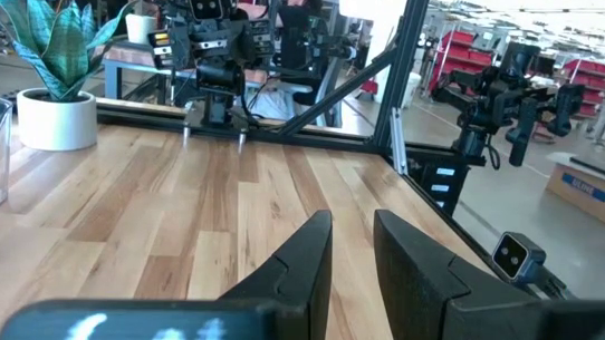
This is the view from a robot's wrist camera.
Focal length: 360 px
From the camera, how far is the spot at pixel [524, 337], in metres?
0.040 metres.

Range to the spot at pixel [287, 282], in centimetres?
6.4 centimetres.

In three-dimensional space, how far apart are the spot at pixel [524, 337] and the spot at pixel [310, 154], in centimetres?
70.5 centimetres.

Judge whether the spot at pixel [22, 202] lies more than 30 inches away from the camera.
No.

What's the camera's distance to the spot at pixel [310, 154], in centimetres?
74.3 centimetres.

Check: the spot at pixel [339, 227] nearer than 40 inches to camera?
Yes.

